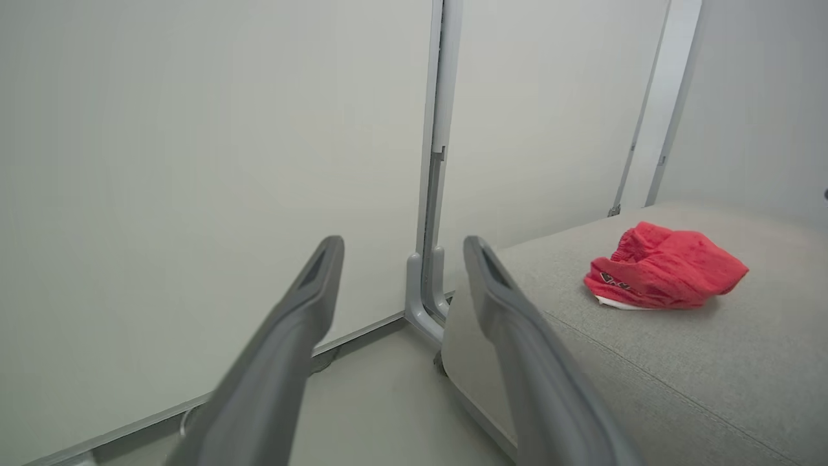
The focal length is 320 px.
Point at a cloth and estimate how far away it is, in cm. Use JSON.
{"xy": [668, 269], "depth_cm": 38.0}
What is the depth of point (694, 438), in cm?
29.2
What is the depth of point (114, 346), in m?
0.465
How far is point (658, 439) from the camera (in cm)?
31.3
